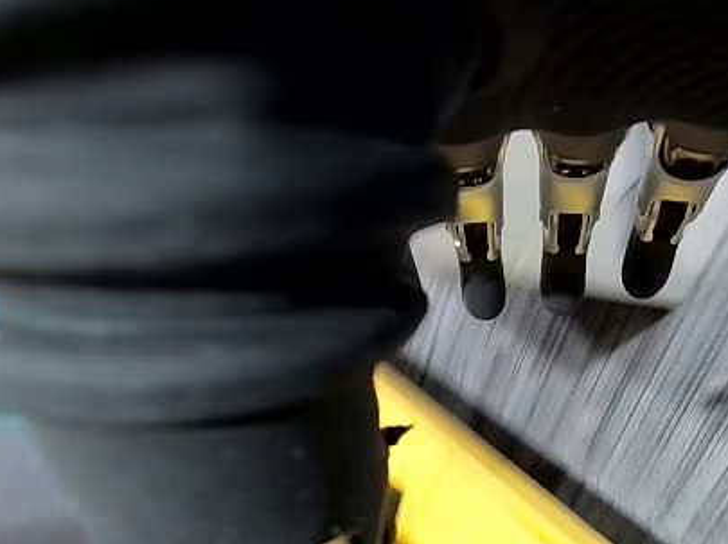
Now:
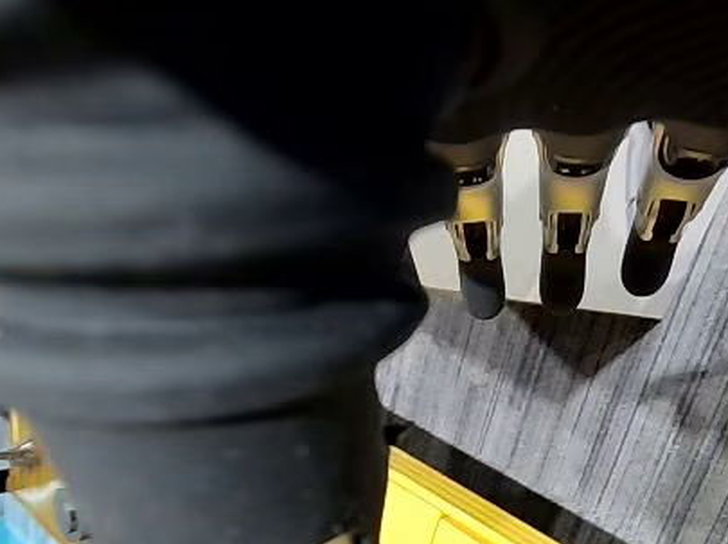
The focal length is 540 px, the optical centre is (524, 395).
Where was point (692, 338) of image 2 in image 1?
[706, 327]
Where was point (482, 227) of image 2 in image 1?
on the gripper
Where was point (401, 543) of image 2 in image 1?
[415, 480]
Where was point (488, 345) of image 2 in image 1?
[517, 314]
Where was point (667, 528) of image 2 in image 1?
[661, 503]
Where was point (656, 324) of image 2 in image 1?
[674, 309]
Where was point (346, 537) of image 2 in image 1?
on the gripper
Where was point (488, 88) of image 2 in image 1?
on the gripper
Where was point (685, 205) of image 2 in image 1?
on the gripper
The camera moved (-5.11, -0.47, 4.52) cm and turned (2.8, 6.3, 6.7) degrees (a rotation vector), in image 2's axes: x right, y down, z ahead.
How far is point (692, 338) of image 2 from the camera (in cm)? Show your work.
Match in image 1: (706, 327)
Lens distortion: small
With the camera's turn undone = (706, 327) rotated by (-2.8, -6.3, -6.7) degrees = (634, 339)
Parallax in x = 634 - 692 = -58 px
Pixels from centre = 634 - 524 = 110 px
Depth = (focal length · move right - pixels from centre · move ahead) / parallax = (540 · (-5.11) - 110 · 4.52) / (-58) = (-2759.4 - 497.2) / (-58) = -3256.6 / (-58) = 56.1 cm
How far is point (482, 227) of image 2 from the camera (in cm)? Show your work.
Match in image 1: it moves with the camera, so can't triangulate
Depth by eye ≈ 16.5 cm
